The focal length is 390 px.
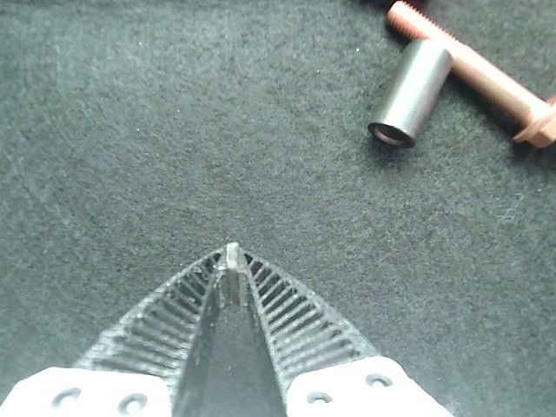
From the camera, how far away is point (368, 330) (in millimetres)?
135

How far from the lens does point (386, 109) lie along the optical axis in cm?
13.2

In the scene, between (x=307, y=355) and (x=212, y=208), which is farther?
(x=212, y=208)

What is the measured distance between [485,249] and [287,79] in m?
0.092

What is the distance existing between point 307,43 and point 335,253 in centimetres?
7.8

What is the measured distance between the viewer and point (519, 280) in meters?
0.136

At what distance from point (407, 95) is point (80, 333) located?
0.135 metres

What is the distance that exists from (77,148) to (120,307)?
0.190ft

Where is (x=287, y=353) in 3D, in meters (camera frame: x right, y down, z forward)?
(0.004, 0.033, 0.087)

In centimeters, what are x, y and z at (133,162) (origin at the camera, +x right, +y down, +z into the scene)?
(-4.9, -1.5, 14.1)

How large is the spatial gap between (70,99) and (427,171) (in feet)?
0.430

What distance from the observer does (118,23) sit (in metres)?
0.147

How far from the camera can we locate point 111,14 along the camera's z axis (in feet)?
0.482

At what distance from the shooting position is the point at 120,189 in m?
0.139

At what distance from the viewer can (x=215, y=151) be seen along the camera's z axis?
0.465 ft

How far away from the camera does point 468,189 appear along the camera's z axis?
142mm

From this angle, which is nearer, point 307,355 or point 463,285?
point 307,355

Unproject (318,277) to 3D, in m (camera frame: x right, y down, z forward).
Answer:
(0.017, 0.026, 0.137)

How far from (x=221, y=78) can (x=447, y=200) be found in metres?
0.092

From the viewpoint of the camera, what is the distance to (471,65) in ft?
0.445

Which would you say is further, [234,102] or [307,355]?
[234,102]
